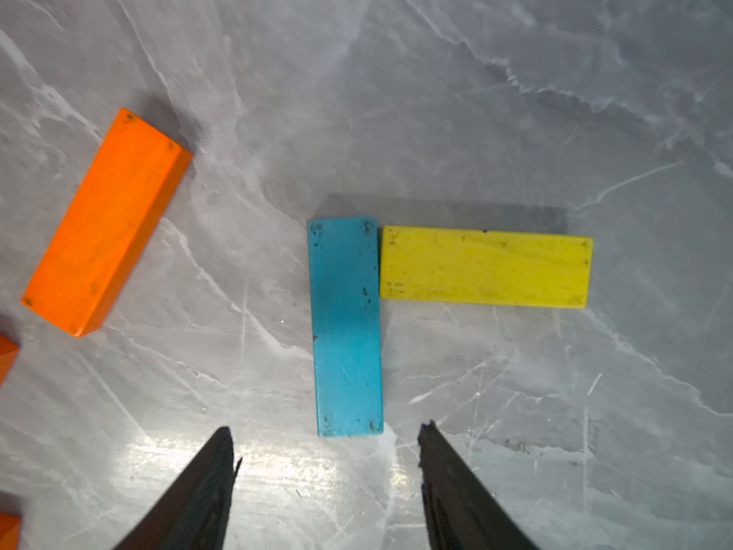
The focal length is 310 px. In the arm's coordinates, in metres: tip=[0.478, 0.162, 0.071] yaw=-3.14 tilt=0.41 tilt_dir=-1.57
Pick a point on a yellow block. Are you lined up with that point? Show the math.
Yellow block: at (485, 266)
Going straight down, the gripper lands at: (329, 388)
Offset right in the picture ≈ 0.066 m
Offset up in the picture ≈ 0.050 m
Picture right, in the arm's axes = (cos(yaw), sin(yaw)) = (cos(-3.14), sin(-3.14)) = (-1.000, -0.002)
Picture up, in the arm's axes = (-sin(yaw), cos(yaw)) = (0.002, -1.000)
Move = offset right * picture right + offset up * picture up = 0.066 * (-1.000, -0.002) + 0.050 * (0.002, -1.000) = (-0.066, -0.050) m
Target = tip + move = (0.478, 0.162) + (-0.066, -0.050) = (0.412, 0.112) m
Distance to move = sqrt((-0.066)^2 + (-0.050)^2) = 0.083 m
Lined up (within 0.02 m)? 0.083 >= 0.02, so no
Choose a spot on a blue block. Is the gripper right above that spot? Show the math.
Blue block: at (347, 328)
Going straight down, the gripper lands at: (329, 388)
Offset right in the picture ≈ 0.008 m
Offset up in the picture ≈ 0.025 m
Picture right, in the arm's axes = (cos(yaw), sin(yaw)) = (cos(-3.14), sin(-3.14)) = (-1.000, -0.002)
Picture up, in the arm's axes = (-sin(yaw), cos(yaw)) = (0.002, -1.000)
Move = offset right * picture right + offset up * picture up = 0.008 * (-1.000, -0.002) + 0.025 * (0.002, -1.000) = (-0.008, -0.025) m
Target = tip + move = (0.478, 0.162) + (-0.008, -0.025) = (0.470, 0.137) m
Distance to move = sqrt((-0.008)^2 + (-0.025)^2) = 0.026 m
Lined up (within 0.02 m)? 0.026 >= 0.02, so no
